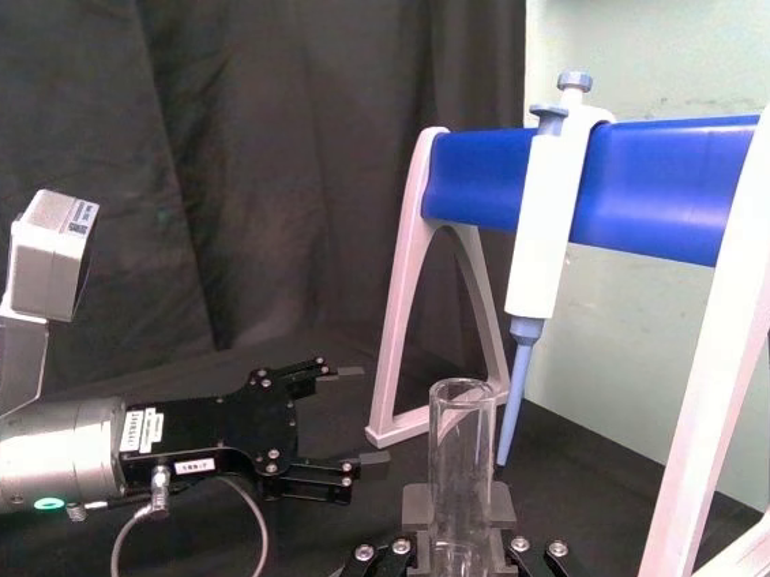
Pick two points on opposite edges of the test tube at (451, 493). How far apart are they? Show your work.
True size ≈ 1.5 cm
Endpoints: (431, 493), (489, 493)
Size in pixels = 489 - 431 = 58 px
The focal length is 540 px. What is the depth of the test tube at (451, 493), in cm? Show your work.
Depth = focal length × true size / size in pixels = 540 × 1.5 / 58 = 14.0 cm
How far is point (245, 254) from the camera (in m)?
0.735
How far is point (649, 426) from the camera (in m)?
0.820
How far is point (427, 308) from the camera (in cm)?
89.4
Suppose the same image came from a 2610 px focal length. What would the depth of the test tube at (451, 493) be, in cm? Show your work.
Depth = focal length × true size / size in pixels = 2610 × 1.5 / 58 = 67.5 cm
